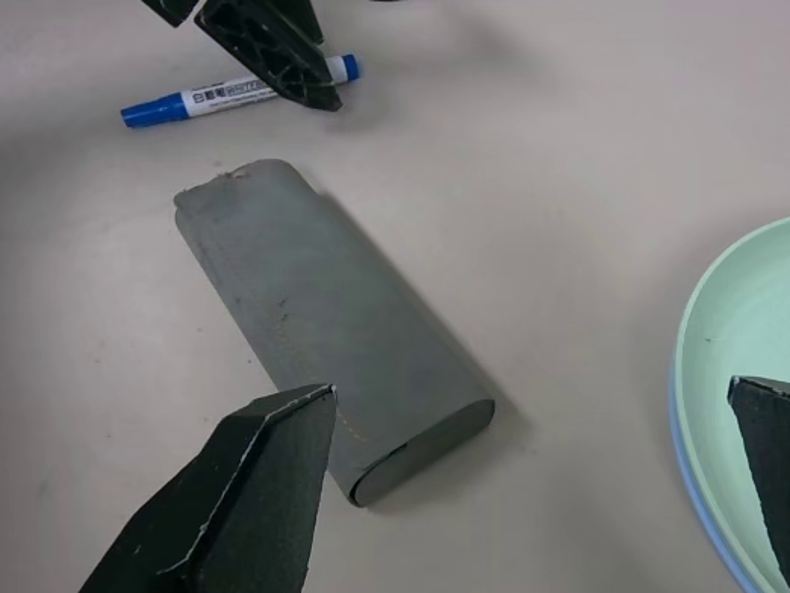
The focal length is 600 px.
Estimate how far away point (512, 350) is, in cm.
24.0
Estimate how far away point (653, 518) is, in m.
0.201
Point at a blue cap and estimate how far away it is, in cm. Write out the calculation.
Pixel: (159, 111)
Edge pixels: (123, 120), (183, 105)
Span in pixels = √((183 − 123)² + (120 − 105)²) = 62 px
Actual span ≈ 3.3 cm
Depth = focal length × actual span / span in pixels = 600 × 3.3 / 62 = 31.9 cm
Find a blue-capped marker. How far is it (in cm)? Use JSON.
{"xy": [247, 90], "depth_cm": 32.4}
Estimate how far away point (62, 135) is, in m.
0.320
